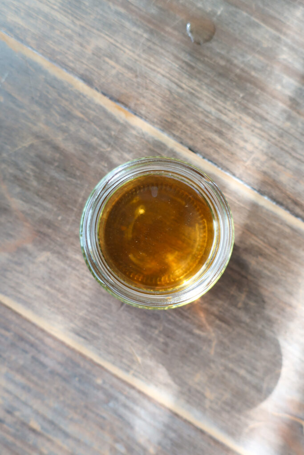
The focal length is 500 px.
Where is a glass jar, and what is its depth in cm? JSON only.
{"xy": [192, 282], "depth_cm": 23.3}
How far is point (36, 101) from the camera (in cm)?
24.0
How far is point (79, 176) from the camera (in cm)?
24.0
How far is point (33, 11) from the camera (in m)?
0.24
